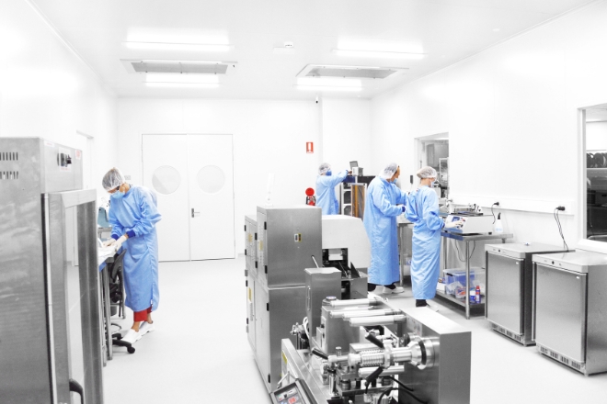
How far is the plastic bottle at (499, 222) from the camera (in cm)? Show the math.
Opposite edges: (499, 212), (499, 233)
Actual size ≈ 20.7 cm
Size in the image = 233 - 212 = 21 px
Focal length ≈ 450 px
Distance = focal length · actual size / size in the image = 450 · 20.7 / 21 = 443.6 cm
